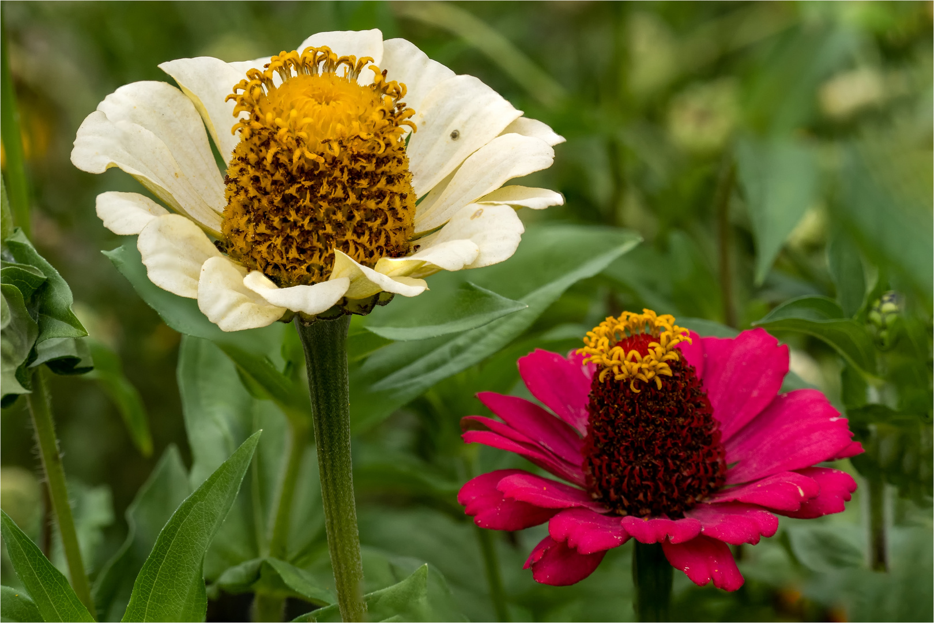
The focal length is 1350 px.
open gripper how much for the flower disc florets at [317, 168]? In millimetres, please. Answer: 22mm
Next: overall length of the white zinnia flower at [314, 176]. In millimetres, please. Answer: 58mm
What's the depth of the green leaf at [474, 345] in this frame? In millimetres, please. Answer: 198mm
